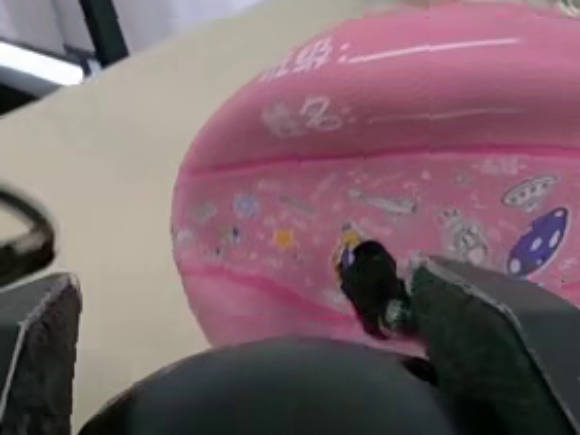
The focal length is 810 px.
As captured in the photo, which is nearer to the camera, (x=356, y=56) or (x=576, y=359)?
(x=576, y=359)

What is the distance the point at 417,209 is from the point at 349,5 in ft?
1.828

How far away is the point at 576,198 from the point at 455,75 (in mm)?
52

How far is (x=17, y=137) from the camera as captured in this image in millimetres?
688

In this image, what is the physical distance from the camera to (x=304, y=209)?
0.297m

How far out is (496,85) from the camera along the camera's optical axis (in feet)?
0.828

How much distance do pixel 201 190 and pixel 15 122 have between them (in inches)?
18.74

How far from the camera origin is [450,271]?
0.297ft

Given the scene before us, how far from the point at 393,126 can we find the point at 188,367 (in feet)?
0.673

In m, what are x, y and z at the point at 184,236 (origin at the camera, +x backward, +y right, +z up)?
(-0.305, -0.041, -0.007)

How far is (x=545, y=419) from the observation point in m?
0.068

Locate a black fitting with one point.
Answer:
(370,281)

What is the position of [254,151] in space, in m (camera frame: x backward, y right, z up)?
(-0.297, -0.014, 0.024)

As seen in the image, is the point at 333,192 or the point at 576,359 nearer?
the point at 576,359

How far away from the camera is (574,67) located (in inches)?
9.52

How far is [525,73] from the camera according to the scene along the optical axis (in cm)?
24.7

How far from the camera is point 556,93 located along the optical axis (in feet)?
0.802
